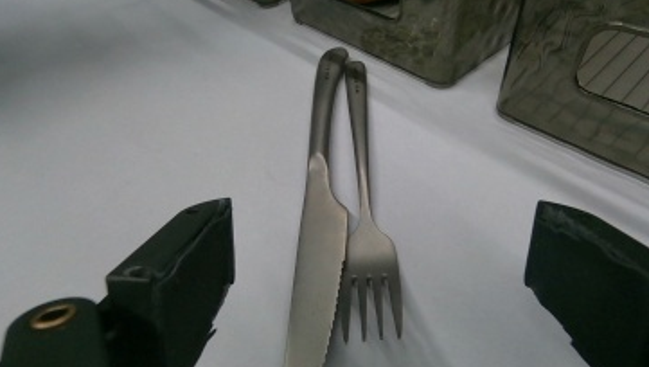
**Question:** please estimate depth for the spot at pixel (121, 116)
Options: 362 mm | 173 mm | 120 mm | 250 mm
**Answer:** 250 mm

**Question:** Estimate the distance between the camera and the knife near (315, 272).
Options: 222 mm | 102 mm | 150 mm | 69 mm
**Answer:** 150 mm

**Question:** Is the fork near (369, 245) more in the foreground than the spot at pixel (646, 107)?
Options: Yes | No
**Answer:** Yes

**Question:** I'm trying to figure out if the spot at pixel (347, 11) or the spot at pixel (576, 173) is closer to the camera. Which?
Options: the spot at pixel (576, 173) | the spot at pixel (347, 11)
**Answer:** the spot at pixel (576, 173)

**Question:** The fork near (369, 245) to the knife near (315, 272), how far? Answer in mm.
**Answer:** 25 mm

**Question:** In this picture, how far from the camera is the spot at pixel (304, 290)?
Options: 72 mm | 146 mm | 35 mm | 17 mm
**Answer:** 146 mm

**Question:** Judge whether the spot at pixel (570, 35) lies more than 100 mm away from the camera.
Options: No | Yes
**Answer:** Yes

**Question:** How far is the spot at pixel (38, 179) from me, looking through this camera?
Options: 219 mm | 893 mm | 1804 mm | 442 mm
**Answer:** 219 mm

